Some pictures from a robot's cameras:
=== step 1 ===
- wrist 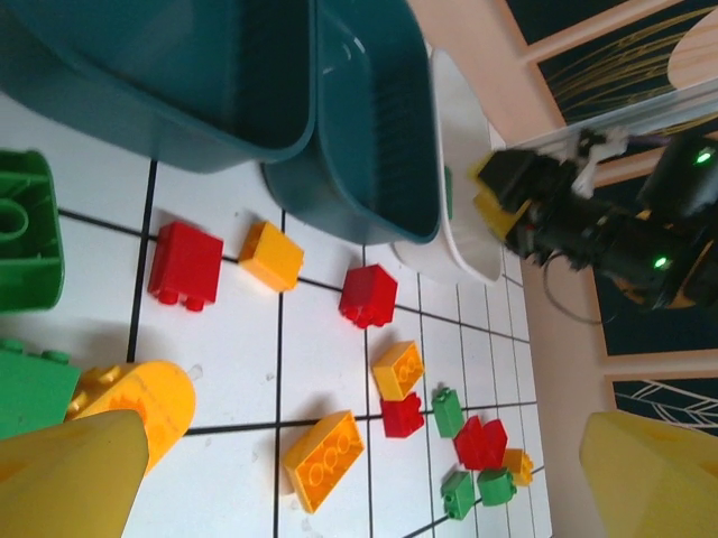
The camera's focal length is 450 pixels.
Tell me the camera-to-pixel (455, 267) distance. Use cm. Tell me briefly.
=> 41.4 cm from the camera.
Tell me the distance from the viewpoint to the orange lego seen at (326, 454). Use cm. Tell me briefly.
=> 28.7 cm or so.
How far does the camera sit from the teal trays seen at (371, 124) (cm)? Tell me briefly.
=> The depth is 43.7 cm.
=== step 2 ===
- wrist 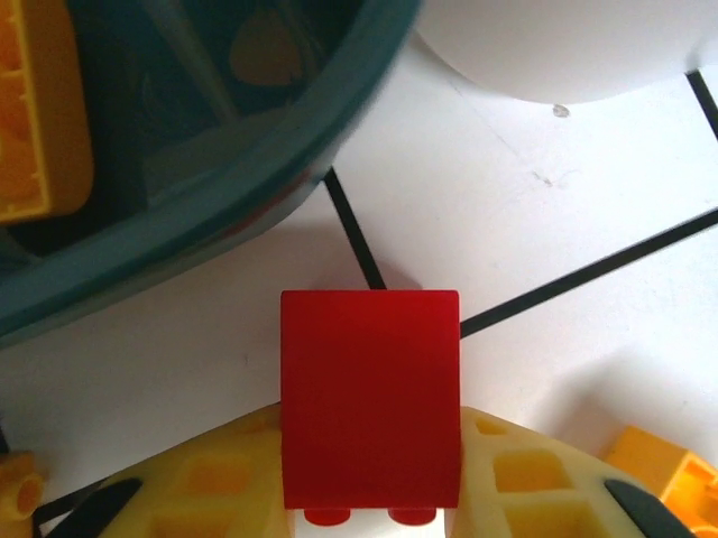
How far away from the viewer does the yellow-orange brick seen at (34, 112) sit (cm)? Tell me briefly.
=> The camera is 8.6 cm from the yellow-orange brick seen at (34, 112).
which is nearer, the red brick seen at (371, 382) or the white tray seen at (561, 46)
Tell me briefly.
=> I'd say the red brick.
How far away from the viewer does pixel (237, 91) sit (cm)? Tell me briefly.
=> About 10.9 cm.
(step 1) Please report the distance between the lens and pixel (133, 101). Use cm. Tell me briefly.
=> I'd say 16.9 cm.
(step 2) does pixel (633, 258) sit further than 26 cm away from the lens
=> nope
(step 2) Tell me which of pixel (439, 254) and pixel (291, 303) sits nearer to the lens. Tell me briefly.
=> That would be pixel (291, 303).
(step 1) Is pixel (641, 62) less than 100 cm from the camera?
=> yep
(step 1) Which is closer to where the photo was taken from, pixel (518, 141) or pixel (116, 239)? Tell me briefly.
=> Pretty sure it's pixel (116, 239).
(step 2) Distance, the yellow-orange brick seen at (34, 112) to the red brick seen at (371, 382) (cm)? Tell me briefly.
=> They're about 8.3 cm apart.
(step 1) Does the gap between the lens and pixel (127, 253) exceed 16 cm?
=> yep
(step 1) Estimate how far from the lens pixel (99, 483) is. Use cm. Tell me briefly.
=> Its depth is about 7.9 cm.
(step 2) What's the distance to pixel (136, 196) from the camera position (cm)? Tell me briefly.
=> Looks like 10.7 cm.
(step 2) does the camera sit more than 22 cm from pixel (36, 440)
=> nope
